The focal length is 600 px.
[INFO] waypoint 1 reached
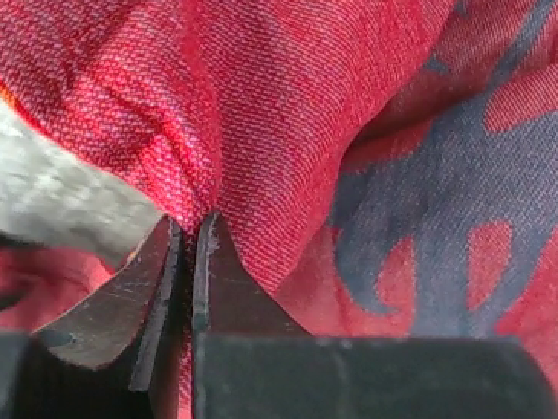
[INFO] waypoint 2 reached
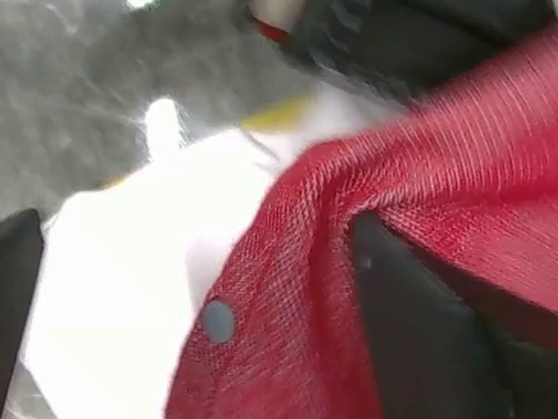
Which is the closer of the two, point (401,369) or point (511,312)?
I'd say point (511,312).
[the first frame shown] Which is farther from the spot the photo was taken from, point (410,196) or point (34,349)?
Probably point (410,196).
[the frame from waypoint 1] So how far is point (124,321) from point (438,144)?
Approximately 24.5 cm.
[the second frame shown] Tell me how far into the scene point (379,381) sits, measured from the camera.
Depth: 13.1 cm.
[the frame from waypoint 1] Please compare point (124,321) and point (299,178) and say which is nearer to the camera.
Point (124,321) is nearer.
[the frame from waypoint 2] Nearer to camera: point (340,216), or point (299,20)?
Point (299,20) is closest.
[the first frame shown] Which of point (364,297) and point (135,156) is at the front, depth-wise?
The closer one is point (135,156).
